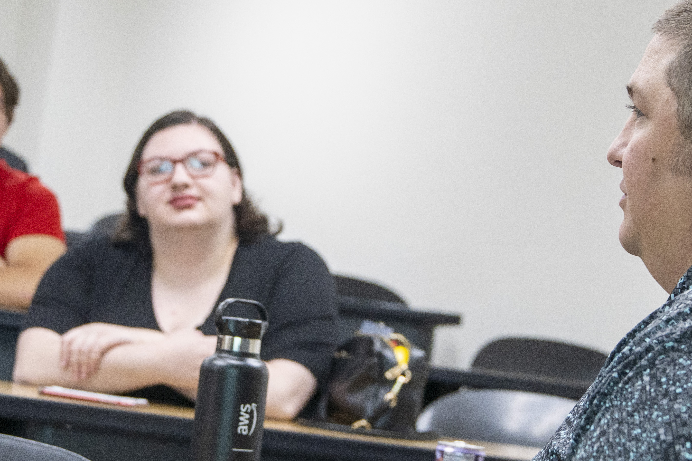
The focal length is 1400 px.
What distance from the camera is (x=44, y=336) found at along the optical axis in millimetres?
2640

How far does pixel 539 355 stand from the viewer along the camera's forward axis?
184 inches

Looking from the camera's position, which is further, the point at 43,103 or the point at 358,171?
the point at 43,103

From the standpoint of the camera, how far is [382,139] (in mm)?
5814

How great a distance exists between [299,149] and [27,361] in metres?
3.73

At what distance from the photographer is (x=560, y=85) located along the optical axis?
5.01 m

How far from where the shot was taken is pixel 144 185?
276cm

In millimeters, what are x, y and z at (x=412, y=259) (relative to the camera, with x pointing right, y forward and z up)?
(263, 5622, -117)

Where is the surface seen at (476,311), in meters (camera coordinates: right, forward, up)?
(0.49, 5.29, -0.31)

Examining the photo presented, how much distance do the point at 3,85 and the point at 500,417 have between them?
166 centimetres

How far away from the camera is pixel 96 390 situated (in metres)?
2.60

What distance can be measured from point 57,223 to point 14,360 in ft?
2.03

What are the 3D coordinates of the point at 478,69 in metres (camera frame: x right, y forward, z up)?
(0.50, 5.37, 0.61)

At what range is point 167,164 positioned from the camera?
273 centimetres

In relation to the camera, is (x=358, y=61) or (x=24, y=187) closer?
(x=24, y=187)

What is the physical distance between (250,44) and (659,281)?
551 cm

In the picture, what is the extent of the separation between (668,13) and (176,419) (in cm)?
126

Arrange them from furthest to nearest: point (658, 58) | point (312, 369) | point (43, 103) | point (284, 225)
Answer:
point (43, 103) → point (284, 225) → point (312, 369) → point (658, 58)

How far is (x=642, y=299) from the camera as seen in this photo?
4.57m

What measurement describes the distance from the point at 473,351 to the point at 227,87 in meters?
2.14

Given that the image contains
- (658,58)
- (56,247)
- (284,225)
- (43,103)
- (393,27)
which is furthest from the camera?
(43,103)

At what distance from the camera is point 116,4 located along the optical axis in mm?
7590

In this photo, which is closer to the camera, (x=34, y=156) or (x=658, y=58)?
(x=658, y=58)
